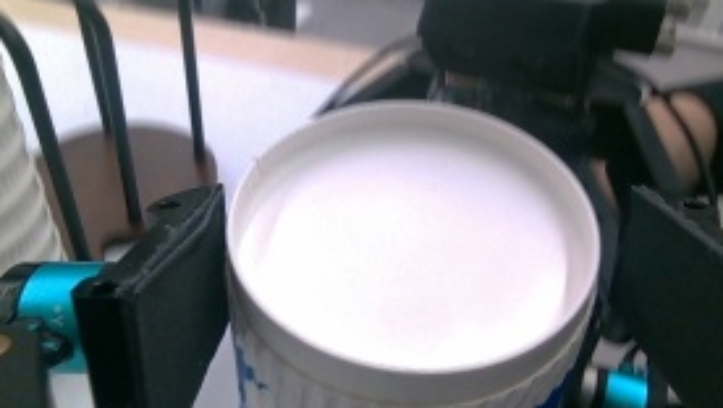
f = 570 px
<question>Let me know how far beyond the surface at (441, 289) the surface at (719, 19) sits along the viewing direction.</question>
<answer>Approximately 253.9 cm</answer>
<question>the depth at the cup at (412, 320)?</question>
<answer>Approximately 7.7 cm</answer>
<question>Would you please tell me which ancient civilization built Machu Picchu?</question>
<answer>Machu Picchu was built by the Inca civilization.</answer>
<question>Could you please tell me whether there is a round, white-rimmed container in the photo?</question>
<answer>Yes, there is.</answer>
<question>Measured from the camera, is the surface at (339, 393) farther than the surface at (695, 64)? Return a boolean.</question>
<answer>False</answer>
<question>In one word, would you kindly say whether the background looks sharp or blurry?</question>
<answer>Blurry</answer>
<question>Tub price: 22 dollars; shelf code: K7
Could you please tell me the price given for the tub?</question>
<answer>The tub's price is 22 dollars.</answer>
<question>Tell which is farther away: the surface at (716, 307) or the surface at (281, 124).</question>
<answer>The surface at (281, 124)</answer>
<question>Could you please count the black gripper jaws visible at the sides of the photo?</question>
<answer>Two jaws</answer>
